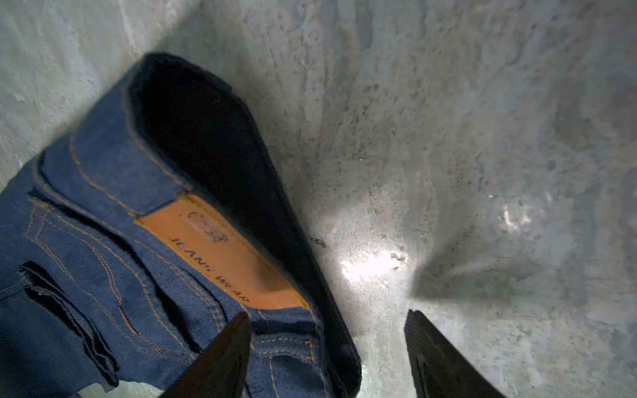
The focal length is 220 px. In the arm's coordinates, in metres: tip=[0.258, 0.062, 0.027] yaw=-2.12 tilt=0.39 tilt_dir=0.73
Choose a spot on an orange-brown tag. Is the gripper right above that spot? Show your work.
Orange-brown tag: pixel (182, 235)
Spot straight below the gripper: (340, 286)
Gap right in the image ≈ -0.056 m
Gap up in the image ≈ 0.035 m
Image right, in the arm's axes = (cos(yaw), sin(yaw)) = (cos(-2.12), sin(-2.12)) = (-0.522, -0.853)
Image up, in the arm's axes = (-sin(yaw), cos(yaw)) = (0.853, -0.522)
Move = gap right × image right + gap up × image up = -0.056 × (-0.522, -0.853) + 0.035 × (0.853, -0.522) = (0.059, 0.029) m
New position = tip + move = (0.258, 0.062) + (0.059, 0.029) = (0.317, 0.091) m
Distance to move = √(0.059² + 0.029²) = 0.066 m
Lined up (within 0.02 m)? 0.066 ≥ 0.02, so no
